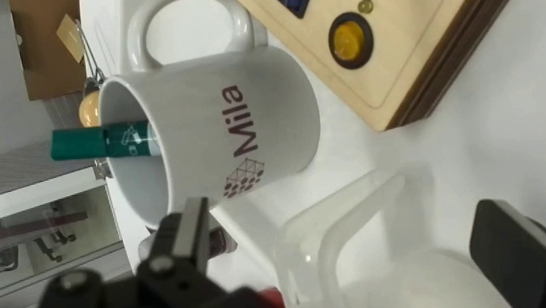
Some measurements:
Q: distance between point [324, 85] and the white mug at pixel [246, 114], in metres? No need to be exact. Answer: I'd say 0.05 m.
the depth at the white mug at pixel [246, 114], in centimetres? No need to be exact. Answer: The white mug at pixel [246, 114] sits about 25 cm away.
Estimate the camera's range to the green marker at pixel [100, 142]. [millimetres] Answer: Depth: 268 mm.
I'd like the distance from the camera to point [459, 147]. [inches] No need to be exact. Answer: 8 in or so.
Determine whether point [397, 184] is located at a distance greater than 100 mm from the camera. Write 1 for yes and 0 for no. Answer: 1
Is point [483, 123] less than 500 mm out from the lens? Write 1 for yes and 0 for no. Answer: 1
